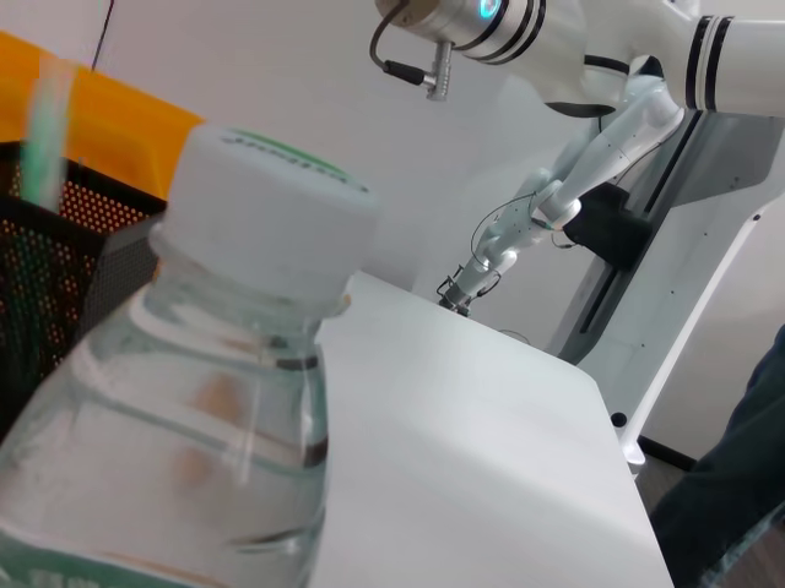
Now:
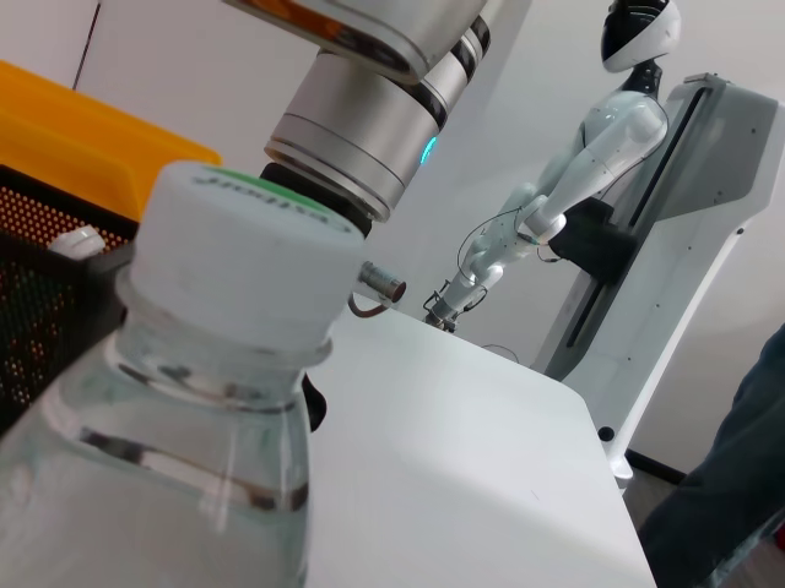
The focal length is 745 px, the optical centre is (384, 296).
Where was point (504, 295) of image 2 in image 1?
[518, 284]
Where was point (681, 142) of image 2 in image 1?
[697, 128]
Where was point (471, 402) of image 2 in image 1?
[483, 382]
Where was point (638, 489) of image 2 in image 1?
[650, 475]
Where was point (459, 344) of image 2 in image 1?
[473, 326]
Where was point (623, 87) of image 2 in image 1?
[641, 71]
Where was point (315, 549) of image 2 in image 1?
[330, 518]
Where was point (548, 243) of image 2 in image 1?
[563, 228]
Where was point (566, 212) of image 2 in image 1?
[581, 197]
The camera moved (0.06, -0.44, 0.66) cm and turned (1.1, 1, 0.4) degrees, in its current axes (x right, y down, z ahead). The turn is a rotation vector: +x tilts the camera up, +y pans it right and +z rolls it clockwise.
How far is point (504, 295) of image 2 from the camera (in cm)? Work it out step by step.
Match in image 1: (518, 284)
Lens distortion: small
Corrected for the turn = (518, 284) rotated by (-1.1, -1, -0.4) degrees = (505, 297)
Disparity in y = 297 - 295 = 2 px, too small to triangulate
Depth by eye ≈ 217.3 cm
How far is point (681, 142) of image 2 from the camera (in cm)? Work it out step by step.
Match in image 1: (697, 128)
Lens distortion: small
Corrected for the turn = (697, 128) rotated by (-1.1, -1, -0.4) degrees = (679, 142)
Disparity in x = 679 - 681 = -2 px, too small to triangulate
Depth by eye ≈ 184.3 cm
